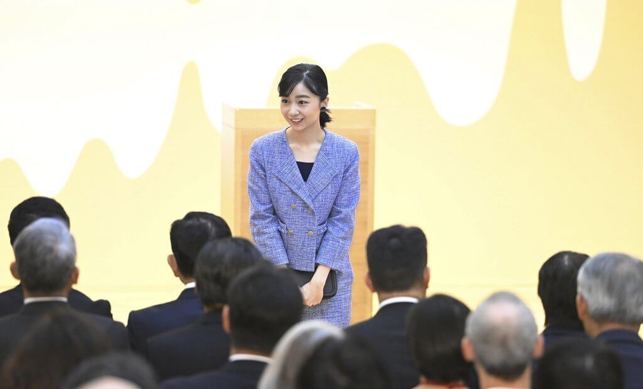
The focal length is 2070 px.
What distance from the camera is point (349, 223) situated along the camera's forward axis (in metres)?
8.15

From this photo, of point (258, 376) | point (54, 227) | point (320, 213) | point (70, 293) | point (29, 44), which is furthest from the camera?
point (29, 44)

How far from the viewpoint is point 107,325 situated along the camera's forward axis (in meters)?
5.80

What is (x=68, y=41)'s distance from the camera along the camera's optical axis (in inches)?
553

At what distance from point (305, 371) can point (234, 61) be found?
440 inches

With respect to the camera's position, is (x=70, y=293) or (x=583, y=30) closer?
(x=70, y=293)

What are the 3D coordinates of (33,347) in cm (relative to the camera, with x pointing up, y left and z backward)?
(-28, 52, -375)

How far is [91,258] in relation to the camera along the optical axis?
1443 cm

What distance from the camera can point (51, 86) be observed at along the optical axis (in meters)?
14.1

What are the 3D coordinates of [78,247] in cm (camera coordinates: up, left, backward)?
(-37, 168, -1434)

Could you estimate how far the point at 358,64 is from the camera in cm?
1487

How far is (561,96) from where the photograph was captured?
15359mm

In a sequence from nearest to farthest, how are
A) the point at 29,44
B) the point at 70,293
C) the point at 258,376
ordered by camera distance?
the point at 258,376 → the point at 70,293 → the point at 29,44

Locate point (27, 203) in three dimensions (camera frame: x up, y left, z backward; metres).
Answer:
(-0.03, 1.03, -7.23)

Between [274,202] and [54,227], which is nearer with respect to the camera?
[54,227]

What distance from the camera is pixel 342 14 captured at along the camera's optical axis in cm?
1472

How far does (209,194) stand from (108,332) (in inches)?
350

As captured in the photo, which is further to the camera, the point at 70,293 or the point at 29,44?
the point at 29,44

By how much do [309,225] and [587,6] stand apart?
7.72 m

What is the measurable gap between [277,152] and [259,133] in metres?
2.27

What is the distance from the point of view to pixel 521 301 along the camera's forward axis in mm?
4523

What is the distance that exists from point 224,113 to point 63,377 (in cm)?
727

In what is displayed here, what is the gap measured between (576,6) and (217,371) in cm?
1099
